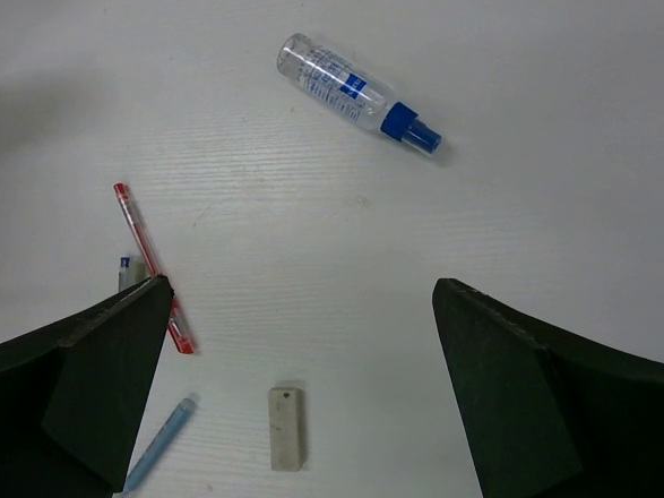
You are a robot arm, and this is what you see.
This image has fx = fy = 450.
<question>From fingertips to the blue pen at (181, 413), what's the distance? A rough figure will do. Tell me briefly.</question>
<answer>Around 23 cm to the blue pen at (181, 413).</answer>
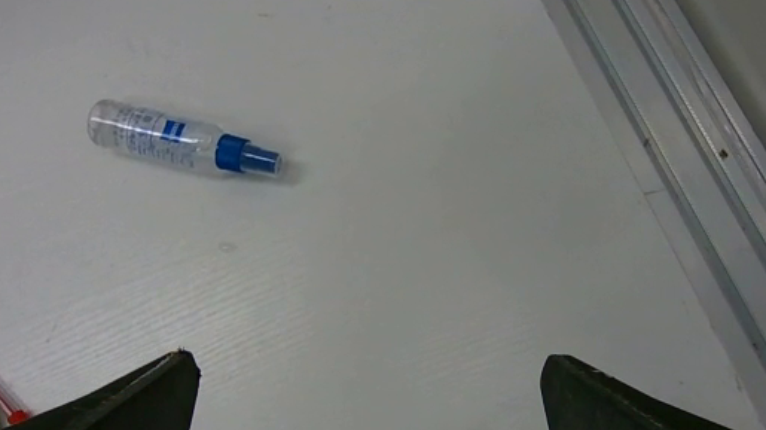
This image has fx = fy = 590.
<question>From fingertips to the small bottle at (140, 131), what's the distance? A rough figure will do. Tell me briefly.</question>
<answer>Around 29 cm to the small bottle at (140, 131).</answer>
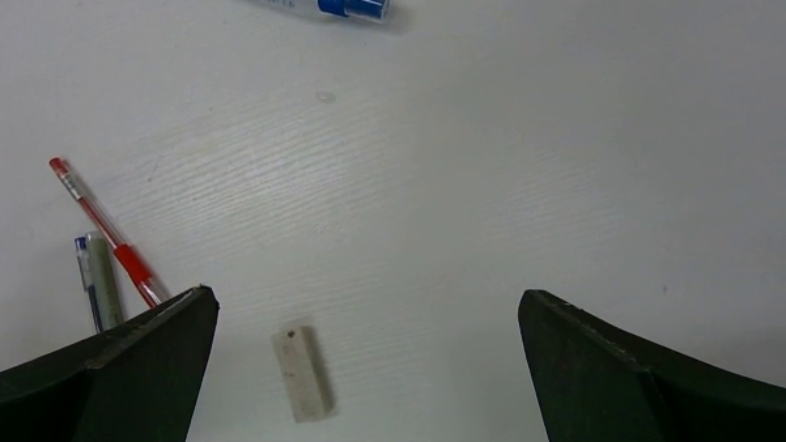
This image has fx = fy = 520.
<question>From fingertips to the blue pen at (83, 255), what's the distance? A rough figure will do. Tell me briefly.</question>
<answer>Around 27 cm to the blue pen at (83, 255).</answer>
